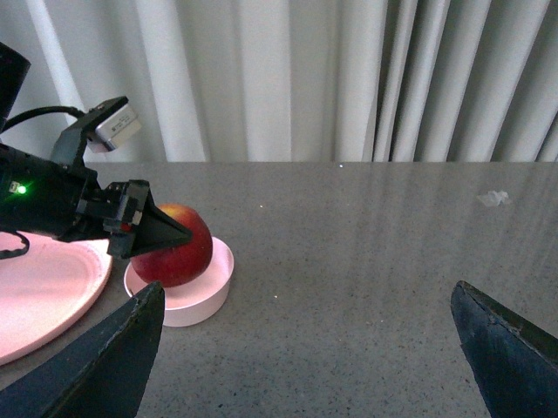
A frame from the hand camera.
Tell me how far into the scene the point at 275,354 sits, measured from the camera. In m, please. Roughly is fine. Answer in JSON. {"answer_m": 0.34}
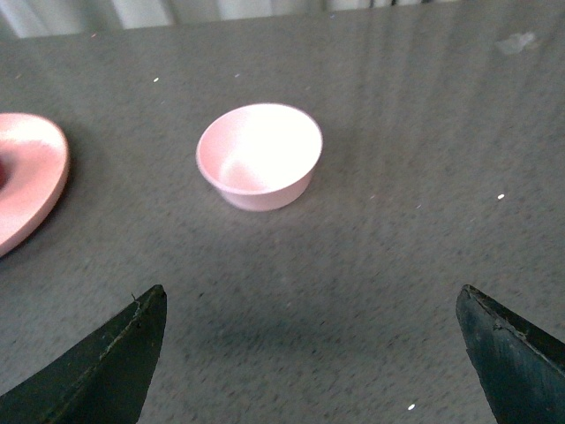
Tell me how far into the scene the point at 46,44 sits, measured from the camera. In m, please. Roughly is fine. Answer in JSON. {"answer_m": 0.58}
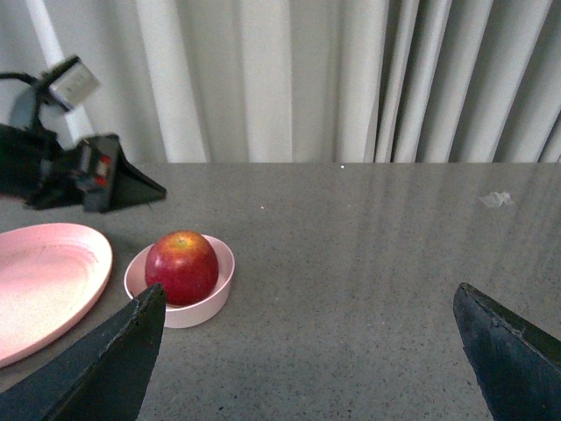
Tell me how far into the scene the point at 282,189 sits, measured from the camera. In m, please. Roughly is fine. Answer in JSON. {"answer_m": 0.62}
